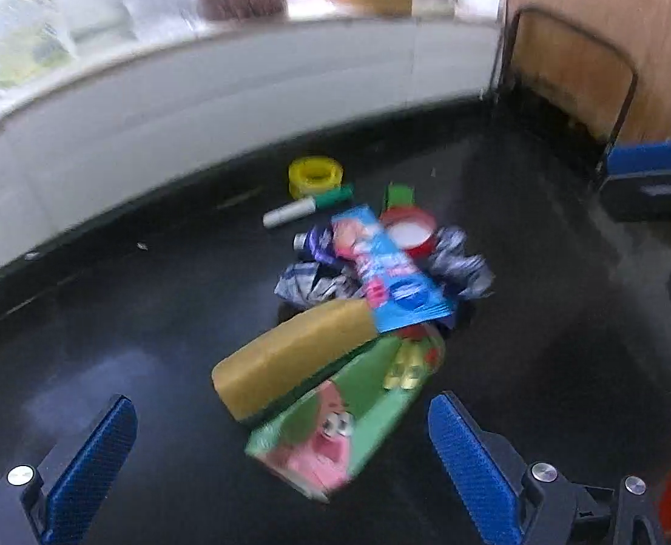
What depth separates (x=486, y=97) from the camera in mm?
546

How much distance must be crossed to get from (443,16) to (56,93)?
45.1 centimetres

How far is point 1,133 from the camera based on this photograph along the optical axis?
18.3cm

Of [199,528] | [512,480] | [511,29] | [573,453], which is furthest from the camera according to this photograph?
[511,29]

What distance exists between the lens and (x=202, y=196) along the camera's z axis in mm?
345

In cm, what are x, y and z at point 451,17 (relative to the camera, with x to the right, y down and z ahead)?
(17.1, -34.3, 40.4)

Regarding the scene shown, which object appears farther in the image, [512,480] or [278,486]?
[278,486]

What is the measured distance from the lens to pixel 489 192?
0.422 metres

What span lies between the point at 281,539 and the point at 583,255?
16.55 inches

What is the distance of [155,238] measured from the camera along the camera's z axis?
32.9cm

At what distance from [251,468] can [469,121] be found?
573 mm

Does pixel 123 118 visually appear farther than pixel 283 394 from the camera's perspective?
Yes

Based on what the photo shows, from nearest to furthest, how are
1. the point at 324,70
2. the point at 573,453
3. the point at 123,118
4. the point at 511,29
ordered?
the point at 573,453
the point at 123,118
the point at 324,70
the point at 511,29

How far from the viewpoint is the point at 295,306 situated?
0.290 meters

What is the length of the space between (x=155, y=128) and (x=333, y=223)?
0.178 metres

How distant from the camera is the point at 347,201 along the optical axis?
38.1 cm

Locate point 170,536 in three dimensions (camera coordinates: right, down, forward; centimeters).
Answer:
(-9.6, 16.4, 17.1)

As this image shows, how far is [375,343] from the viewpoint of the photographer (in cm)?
22.1

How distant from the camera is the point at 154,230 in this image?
1.081 ft

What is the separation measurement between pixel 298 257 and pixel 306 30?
0.732 ft

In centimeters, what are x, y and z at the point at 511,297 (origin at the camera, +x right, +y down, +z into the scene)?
(16.5, 2.1, 32.0)

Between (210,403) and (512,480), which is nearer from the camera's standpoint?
(512,480)

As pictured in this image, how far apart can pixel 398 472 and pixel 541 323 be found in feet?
0.625
